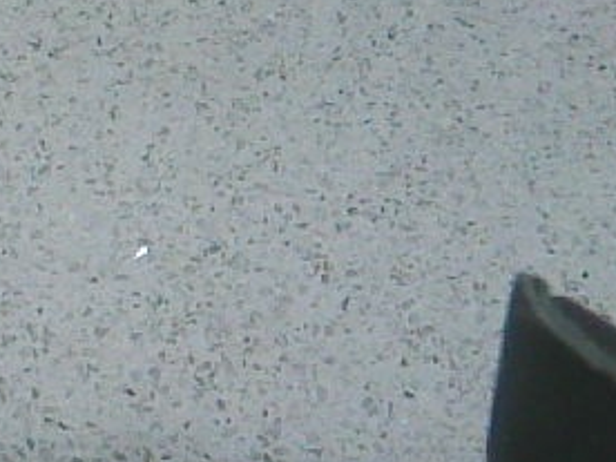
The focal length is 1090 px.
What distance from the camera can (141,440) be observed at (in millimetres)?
257

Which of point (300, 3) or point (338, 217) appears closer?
point (338, 217)

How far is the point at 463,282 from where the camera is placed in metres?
0.294

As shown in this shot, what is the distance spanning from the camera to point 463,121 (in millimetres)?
318

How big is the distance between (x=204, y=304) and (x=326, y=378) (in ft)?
0.114

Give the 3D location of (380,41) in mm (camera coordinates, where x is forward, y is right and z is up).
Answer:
(327, 22, 57)

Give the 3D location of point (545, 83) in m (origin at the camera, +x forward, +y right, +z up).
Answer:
(0.330, 0.069, 0.044)

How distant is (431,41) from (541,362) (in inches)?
9.19

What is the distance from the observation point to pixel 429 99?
0.320 meters

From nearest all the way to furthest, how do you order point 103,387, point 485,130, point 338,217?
point 103,387, point 338,217, point 485,130

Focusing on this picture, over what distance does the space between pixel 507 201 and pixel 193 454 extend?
0.112 m

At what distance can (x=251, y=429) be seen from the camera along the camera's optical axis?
26.4 centimetres

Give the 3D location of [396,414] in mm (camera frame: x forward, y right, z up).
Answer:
(273, 21, -43)

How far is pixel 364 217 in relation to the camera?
0.297 meters

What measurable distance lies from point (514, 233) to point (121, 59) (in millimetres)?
118

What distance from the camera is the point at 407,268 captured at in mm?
292

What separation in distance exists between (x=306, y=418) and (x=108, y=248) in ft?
0.212

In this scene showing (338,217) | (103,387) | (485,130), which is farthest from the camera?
(485,130)

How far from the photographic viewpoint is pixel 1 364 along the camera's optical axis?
0.850ft

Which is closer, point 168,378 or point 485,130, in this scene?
point 168,378

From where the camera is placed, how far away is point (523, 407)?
112 millimetres

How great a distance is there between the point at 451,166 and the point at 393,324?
0.052 m

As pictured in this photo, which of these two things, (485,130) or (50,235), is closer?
(50,235)
